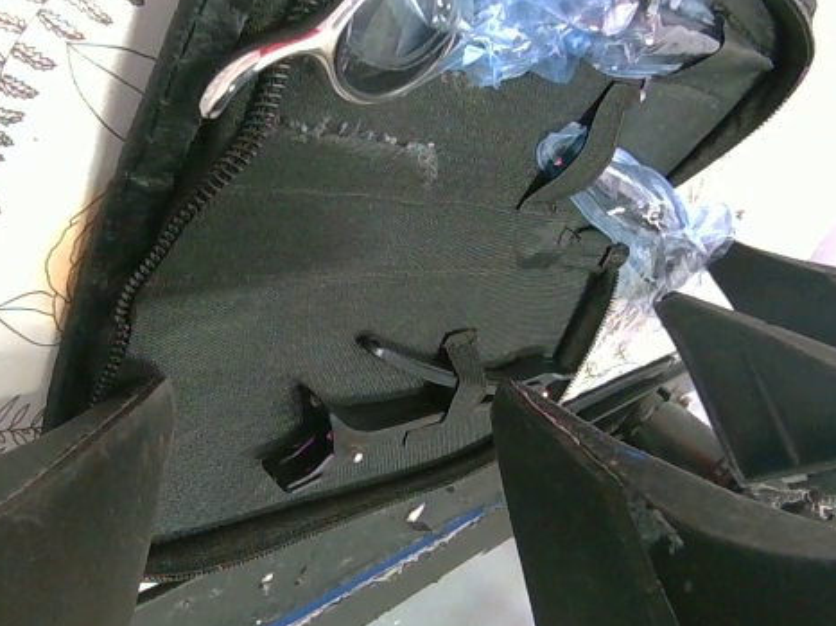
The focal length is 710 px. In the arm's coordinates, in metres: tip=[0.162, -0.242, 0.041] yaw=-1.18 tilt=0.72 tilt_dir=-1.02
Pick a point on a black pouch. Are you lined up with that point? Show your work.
Black pouch: pixel (269, 234)
Spot straight below the gripper: (261, 328)
Offset right in the image ≈ 0.003 m
Offset up in the image ≈ 0.027 m
Image right, in the arm's axes = (cos(yaw), sin(yaw)) = (cos(-1.18), sin(-1.18)) = (0.381, -0.925)
Image up, in the arm's axes = (-sin(yaw), cos(yaw)) = (0.925, 0.381)
Move = offset right × image right + offset up × image up = 0.003 × (0.381, -0.925) + 0.027 × (0.925, 0.381) = (0.026, 0.008) m
New position = tip + move = (0.162, -0.242) + (0.026, 0.008) = (0.188, -0.234) m
Distance to move = √(0.026² + 0.008²) = 0.027 m
Lined up (within 0.02 m)? 0.027 ≥ 0.02, so no
